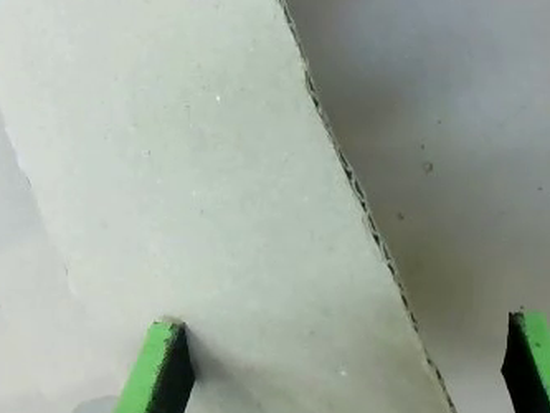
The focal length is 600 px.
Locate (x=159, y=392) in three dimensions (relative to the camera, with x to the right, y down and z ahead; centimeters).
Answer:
(-2.5, 3.9, 12.1)

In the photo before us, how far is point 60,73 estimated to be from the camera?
13.9 cm

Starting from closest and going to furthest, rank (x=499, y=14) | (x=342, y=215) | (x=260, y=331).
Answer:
1. (x=342, y=215)
2. (x=260, y=331)
3. (x=499, y=14)

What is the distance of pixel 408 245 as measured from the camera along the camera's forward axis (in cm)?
26.9

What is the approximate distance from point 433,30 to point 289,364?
0.592 ft

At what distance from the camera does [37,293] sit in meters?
0.310

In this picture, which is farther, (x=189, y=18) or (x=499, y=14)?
(x=499, y=14)

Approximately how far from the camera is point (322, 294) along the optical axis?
0.368 ft

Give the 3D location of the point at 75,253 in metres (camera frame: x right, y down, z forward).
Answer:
(-0.057, 0.014, 0.165)

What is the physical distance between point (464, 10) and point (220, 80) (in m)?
0.178

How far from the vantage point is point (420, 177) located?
0.861 feet

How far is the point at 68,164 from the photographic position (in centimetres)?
15.0

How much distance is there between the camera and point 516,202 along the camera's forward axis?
0.256 m

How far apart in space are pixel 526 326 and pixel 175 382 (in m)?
0.080

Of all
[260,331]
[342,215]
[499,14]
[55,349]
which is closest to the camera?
[342,215]

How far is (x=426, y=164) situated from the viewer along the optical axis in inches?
10.27

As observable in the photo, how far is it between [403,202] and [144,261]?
0.153 m

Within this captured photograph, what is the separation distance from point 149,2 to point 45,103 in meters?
0.052

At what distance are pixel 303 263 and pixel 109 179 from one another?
5.6 centimetres

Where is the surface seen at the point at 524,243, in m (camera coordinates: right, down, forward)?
(0.114, 0.018, 0.258)

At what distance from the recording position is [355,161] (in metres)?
0.266

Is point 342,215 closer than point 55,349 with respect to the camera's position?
Yes

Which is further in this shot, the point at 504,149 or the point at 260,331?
the point at 504,149
